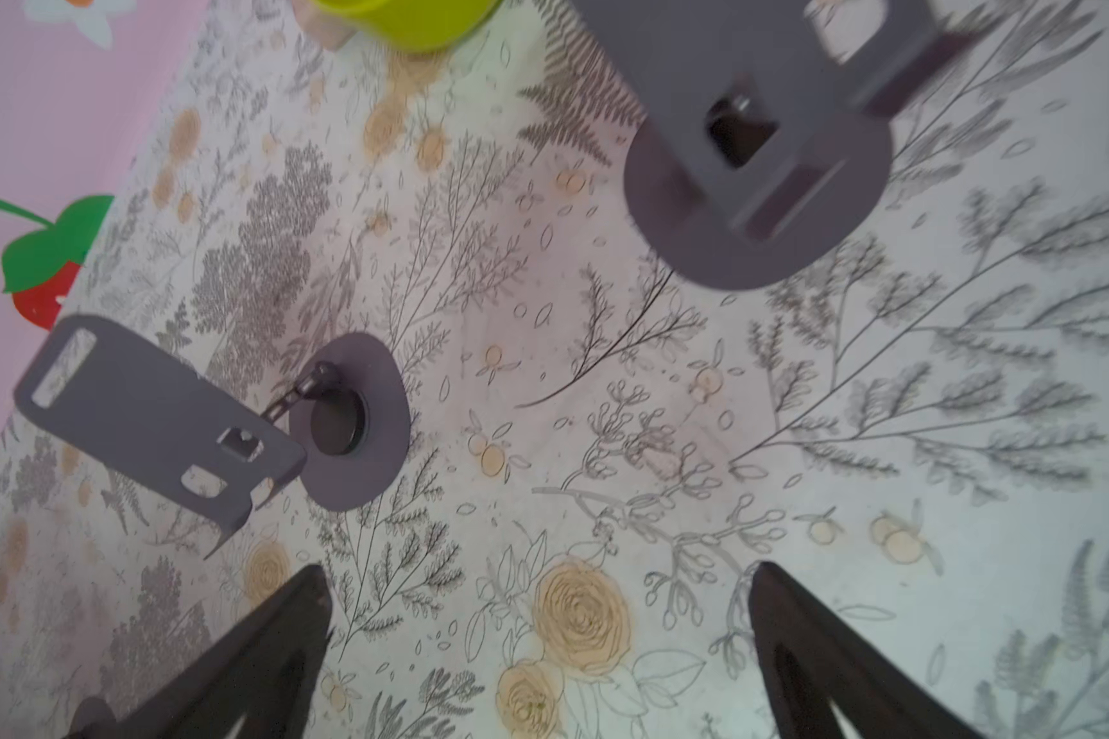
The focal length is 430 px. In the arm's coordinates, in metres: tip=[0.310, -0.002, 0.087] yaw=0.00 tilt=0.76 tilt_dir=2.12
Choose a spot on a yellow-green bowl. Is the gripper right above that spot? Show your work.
Yellow-green bowl: pixel (421, 8)
Going straight down, the gripper lands at: (625, 517)
Offset right in the image: about -0.066 m
Offset up in the image: about 0.192 m
Image right, in the arm's axes = (cos(yaw), sin(yaw)) = (cos(0.00), sin(0.00)) = (1.000, 0.000)
Image up, in the arm's axes = (-sin(yaw), cos(yaw)) = (0.000, 1.000)
Move = offset right * image right + offset up * image up = -0.066 * (1.000, 0.000) + 0.192 * (0.000, 1.000) = (-0.066, 0.192) m
Goal = tip + move = (0.310, -0.002) + (-0.066, 0.192) = (0.244, 0.190) m
Length of the move = sqrt((-0.066)^2 + 0.192^2) = 0.203 m
Lined up (within 0.02 m)? 0.203 >= 0.02, so no
